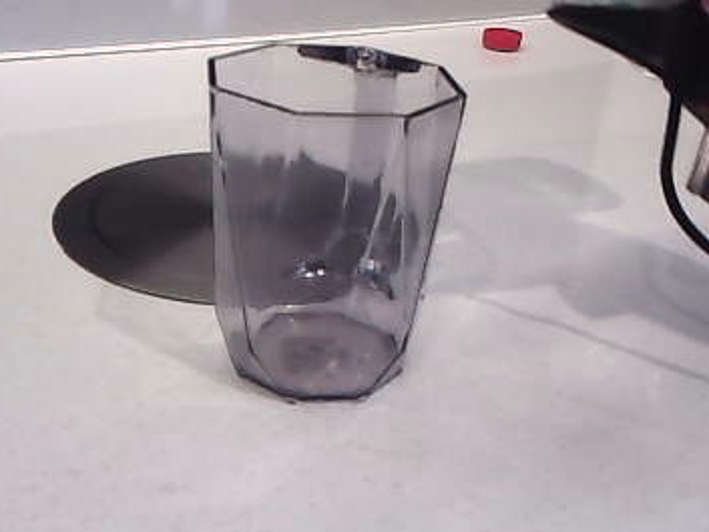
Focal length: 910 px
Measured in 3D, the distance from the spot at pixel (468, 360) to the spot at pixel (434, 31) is 522 mm.
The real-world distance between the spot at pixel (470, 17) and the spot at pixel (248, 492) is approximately 688 mm.
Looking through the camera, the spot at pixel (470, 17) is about 866 mm away.
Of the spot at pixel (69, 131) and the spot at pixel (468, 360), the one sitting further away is the spot at pixel (69, 131).
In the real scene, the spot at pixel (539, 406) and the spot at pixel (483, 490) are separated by 53 mm, point to point.
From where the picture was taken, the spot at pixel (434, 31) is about 800 mm away.
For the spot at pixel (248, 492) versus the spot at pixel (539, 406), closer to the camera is the spot at pixel (248, 492).
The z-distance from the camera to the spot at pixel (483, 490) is 272 mm.
